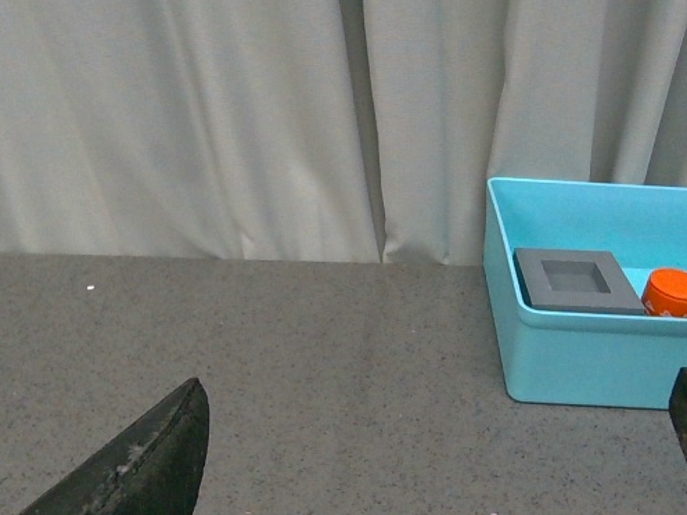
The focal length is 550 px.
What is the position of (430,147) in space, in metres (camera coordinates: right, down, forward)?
(0.088, -0.110, 0.560)

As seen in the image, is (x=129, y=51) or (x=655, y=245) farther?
(x=655, y=245)

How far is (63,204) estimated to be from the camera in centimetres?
63.7

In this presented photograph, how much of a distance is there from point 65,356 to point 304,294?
231mm

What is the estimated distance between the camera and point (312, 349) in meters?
0.514

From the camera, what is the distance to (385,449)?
0.412 m

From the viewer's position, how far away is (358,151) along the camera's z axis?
577 millimetres

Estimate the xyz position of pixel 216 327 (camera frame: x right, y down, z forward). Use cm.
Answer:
(-12.3, 6.9, 54.5)

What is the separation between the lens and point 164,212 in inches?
24.74

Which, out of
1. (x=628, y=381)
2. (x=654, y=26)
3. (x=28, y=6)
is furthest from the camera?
(x=28, y=6)

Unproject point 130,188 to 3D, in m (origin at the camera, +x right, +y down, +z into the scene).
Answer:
(-0.229, -0.073, 0.619)

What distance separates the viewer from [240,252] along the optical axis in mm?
652

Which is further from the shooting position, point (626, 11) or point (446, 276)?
point (446, 276)

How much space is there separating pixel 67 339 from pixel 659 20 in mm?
624

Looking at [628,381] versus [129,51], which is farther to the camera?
[129,51]

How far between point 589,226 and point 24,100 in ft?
1.990

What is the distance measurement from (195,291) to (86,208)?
16.2 centimetres

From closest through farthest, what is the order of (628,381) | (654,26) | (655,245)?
(628,381)
(654,26)
(655,245)

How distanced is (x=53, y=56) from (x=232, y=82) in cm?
17.0

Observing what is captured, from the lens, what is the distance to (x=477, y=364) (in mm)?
491

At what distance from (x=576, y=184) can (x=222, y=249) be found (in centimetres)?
40.1

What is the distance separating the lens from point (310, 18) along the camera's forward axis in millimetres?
514

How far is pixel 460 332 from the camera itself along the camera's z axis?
0.531 metres
